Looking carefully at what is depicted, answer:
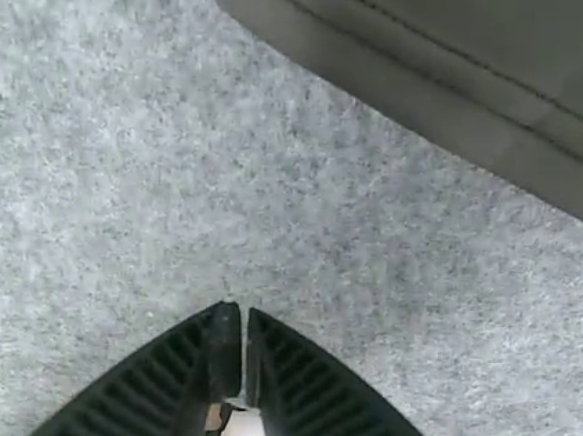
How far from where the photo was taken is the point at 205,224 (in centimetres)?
19.9

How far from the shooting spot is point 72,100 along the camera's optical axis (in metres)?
0.179

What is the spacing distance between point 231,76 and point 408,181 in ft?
0.201

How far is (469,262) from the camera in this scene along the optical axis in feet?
0.670

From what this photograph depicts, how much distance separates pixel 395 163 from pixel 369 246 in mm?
32

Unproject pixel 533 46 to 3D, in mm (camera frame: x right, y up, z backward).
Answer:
(47, 34, -123)

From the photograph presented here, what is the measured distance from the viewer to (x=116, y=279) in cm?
21.6

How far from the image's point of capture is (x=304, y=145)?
0.602 feet

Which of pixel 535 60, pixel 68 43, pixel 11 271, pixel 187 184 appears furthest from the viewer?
pixel 11 271

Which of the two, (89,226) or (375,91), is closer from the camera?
(375,91)

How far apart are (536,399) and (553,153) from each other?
138 mm

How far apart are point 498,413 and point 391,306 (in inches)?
2.70

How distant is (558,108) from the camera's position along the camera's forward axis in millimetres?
129

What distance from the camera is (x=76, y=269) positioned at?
215 mm

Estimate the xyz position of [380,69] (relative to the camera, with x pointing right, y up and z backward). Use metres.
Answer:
(0.018, 0.030, -0.127)

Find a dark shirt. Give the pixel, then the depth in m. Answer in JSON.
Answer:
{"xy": [495, 28], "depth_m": 0.121}

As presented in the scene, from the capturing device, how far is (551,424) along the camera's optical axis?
0.245m

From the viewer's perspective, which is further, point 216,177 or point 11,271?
point 11,271
